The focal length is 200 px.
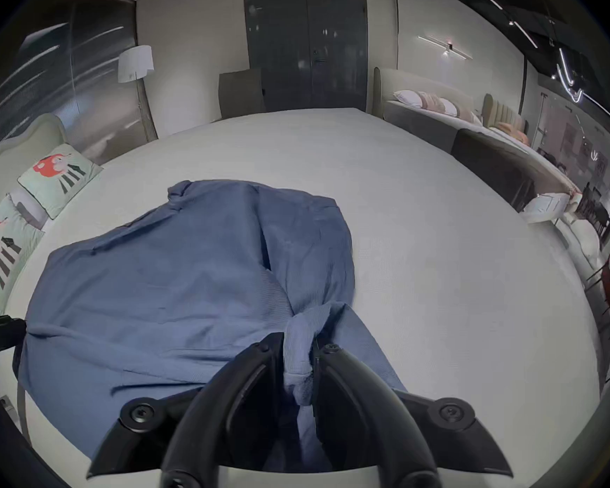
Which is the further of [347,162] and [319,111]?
[319,111]

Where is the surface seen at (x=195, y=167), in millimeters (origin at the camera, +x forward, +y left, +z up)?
(373, 237, 168)

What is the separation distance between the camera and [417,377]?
4.13 inches

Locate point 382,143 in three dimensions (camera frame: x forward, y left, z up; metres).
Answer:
(0.441, -0.196, 0.255)

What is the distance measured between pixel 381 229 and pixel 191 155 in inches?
20.03

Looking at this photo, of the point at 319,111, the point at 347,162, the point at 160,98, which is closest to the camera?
the point at 347,162

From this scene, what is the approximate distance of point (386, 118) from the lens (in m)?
2.02

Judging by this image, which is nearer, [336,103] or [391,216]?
[391,216]

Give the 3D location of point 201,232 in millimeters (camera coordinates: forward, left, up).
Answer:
(183, 103, 12)

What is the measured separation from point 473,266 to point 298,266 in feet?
0.63

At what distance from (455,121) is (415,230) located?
1902 mm

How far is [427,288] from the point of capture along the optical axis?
0.514 feet

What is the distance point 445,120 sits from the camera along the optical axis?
1.17 meters

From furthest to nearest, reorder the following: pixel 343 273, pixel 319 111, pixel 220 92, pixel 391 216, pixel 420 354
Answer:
pixel 220 92 → pixel 319 111 → pixel 391 216 → pixel 343 273 → pixel 420 354

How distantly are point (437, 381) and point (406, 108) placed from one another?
2353mm

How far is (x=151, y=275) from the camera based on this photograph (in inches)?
6.24

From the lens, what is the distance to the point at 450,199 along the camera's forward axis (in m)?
0.26

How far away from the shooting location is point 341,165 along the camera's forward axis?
1.092 feet

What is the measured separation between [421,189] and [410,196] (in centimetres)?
4.0

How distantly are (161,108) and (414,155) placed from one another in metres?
2.79

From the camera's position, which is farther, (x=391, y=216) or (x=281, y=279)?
(x=391, y=216)

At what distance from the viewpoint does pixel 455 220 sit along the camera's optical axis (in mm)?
224

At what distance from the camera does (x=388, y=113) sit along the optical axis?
1.95m
